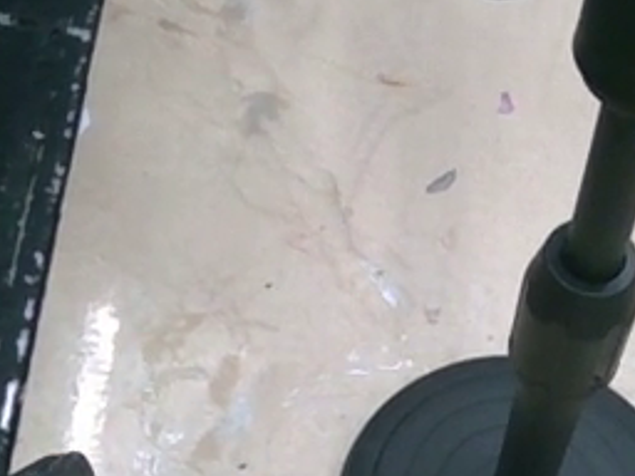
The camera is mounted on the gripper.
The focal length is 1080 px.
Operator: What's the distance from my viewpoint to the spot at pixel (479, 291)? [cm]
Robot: About 38.0 centimetres.
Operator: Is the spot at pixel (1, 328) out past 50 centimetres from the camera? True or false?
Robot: False.
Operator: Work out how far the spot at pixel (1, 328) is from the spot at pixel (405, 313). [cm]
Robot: About 13.9 centimetres.
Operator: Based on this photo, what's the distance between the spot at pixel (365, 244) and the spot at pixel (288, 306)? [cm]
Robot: About 3.8 centimetres.
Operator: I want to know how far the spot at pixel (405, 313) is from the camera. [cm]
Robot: About 37.5 centimetres.
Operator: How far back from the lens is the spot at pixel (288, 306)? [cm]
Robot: About 37.9 centimetres.
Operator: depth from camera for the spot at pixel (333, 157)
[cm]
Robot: About 41.6 centimetres.
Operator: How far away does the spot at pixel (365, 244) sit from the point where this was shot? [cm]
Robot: About 39.3 centimetres.
